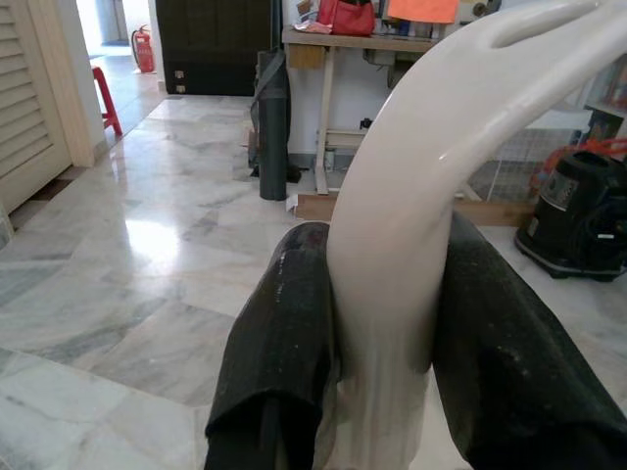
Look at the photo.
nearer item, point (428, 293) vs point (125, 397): Point (428, 293)
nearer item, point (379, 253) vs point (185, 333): Point (379, 253)
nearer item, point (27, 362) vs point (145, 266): Point (27, 362)
